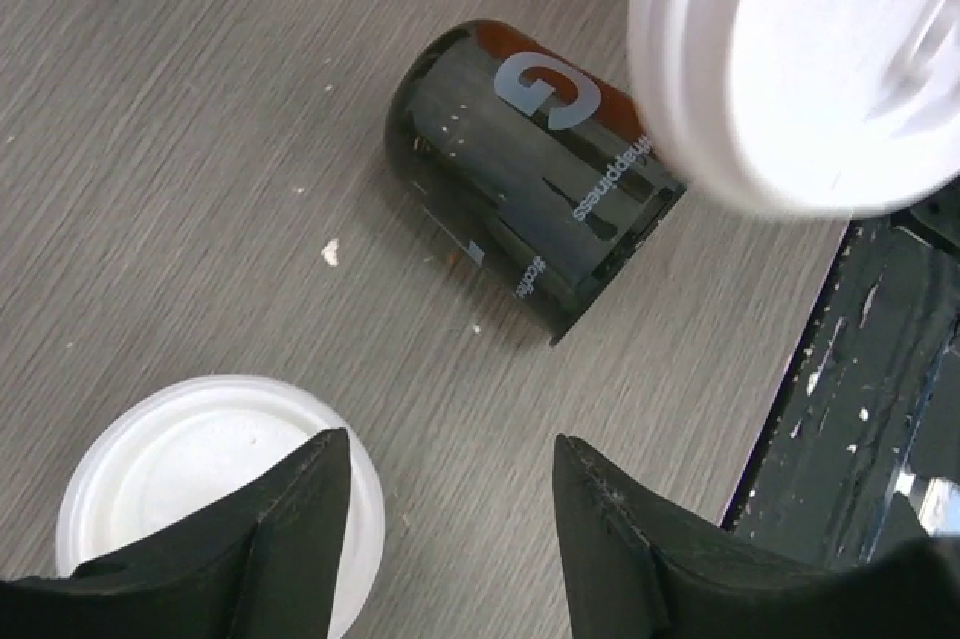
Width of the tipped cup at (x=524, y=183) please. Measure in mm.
about 66 mm
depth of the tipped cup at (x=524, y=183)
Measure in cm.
about 19.7 cm
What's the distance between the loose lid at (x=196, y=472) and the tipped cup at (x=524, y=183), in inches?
about 5.2 in
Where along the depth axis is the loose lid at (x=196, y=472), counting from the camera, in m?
about 0.197 m
